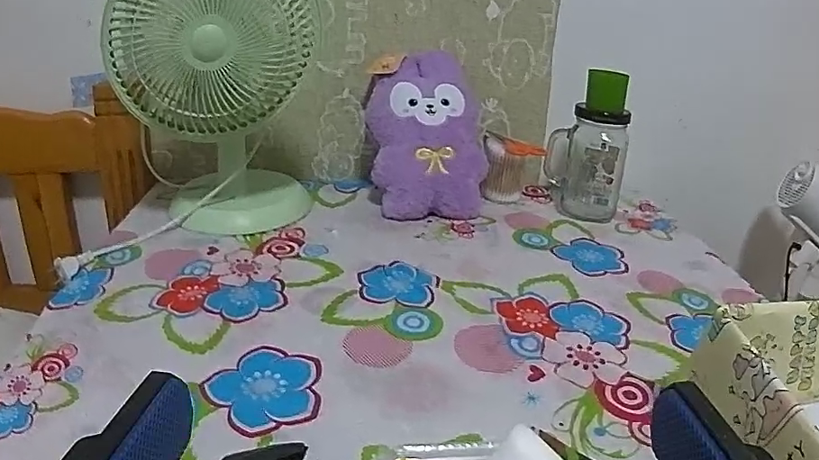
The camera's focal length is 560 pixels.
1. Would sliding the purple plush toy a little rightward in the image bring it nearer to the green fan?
no
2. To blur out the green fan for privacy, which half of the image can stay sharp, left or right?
right
